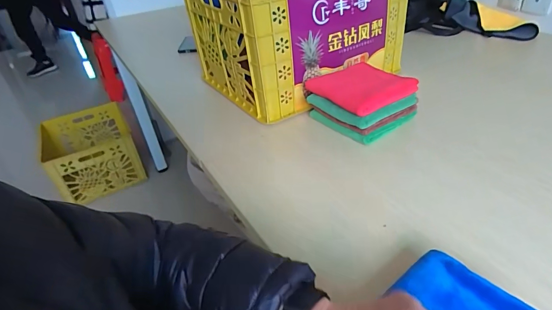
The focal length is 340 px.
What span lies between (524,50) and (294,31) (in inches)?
36.39

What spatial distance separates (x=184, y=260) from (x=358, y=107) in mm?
401

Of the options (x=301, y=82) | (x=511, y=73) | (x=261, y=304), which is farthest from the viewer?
(x=511, y=73)

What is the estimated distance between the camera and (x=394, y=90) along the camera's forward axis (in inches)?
25.85

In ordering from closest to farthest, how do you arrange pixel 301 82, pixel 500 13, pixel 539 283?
pixel 539 283 → pixel 301 82 → pixel 500 13

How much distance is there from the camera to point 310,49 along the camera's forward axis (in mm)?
740

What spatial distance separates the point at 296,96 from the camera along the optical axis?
2.546 feet

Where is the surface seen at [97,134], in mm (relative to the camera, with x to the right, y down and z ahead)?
(-1188, -147, 2458)

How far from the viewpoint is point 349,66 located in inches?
32.24

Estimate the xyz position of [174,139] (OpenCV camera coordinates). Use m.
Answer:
(-0.634, -0.103, 2.256)

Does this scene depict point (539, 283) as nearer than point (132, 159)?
Yes

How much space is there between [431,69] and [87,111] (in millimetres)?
2166

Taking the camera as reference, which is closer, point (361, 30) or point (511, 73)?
point (361, 30)

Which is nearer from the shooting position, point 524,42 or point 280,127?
point 280,127

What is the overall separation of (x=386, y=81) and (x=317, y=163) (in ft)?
0.713

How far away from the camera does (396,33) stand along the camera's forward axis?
882 millimetres

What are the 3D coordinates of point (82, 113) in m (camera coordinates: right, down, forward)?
(-1.256, -0.279, 2.398)

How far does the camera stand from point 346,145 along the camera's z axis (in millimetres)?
684

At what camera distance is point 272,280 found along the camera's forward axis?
31.0cm

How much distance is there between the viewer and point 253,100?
2.709 ft

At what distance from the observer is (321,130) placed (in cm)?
74.2

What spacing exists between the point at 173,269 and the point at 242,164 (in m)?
0.343

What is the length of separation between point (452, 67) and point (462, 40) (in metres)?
0.185
